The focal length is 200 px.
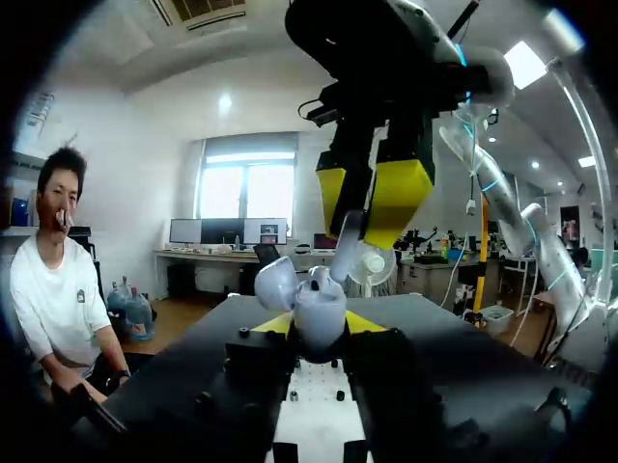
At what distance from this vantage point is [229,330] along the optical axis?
0.39 meters

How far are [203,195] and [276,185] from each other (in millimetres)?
1224

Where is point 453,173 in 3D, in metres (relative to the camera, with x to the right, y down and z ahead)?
(2.165, -1.006, 2.617)

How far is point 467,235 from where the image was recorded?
257.7 cm

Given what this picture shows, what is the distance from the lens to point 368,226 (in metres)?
0.08

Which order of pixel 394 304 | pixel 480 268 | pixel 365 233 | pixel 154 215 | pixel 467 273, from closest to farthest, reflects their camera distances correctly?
pixel 365 233 < pixel 394 304 < pixel 480 268 < pixel 467 273 < pixel 154 215

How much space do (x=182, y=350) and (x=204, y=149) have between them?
336.3 centimetres

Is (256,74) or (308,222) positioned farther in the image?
(308,222)

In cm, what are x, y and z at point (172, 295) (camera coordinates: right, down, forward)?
(-213.1, 87.5, 232.4)

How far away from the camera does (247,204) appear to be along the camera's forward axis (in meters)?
2.85

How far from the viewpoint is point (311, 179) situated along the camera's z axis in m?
2.77

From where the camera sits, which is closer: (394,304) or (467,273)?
(394,304)

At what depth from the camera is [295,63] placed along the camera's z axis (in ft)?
4.52

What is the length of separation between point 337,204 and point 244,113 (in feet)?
9.04

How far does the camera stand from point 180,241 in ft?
7.49

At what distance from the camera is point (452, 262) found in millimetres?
1419

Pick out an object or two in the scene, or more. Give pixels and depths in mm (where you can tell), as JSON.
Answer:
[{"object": "open lavender earbud case", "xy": [321, 312], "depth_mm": 83}, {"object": "lid", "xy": [273, 282]}]

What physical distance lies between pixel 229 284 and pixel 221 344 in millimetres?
2639
